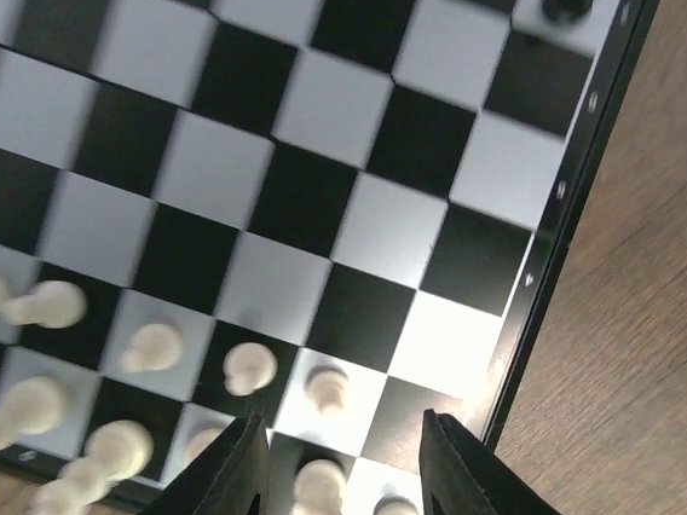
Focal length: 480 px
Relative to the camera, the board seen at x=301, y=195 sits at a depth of 16.2 cm.
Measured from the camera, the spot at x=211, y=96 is 16.0 cm away.
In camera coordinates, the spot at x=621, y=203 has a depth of 18.1 cm.
